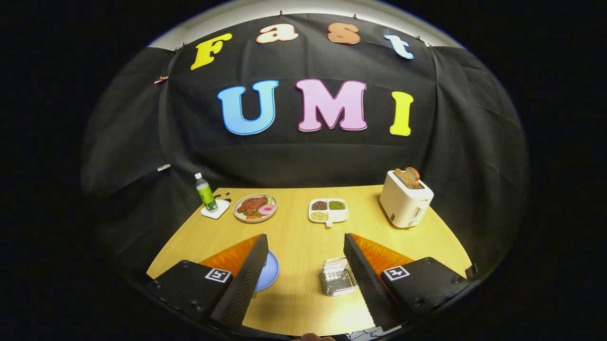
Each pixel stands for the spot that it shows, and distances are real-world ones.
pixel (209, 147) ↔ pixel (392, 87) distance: 107.3 cm
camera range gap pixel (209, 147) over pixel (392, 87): 16.7 cm
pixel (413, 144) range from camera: 73.6 cm
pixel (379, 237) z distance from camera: 44.8 cm
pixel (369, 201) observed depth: 66.2 cm
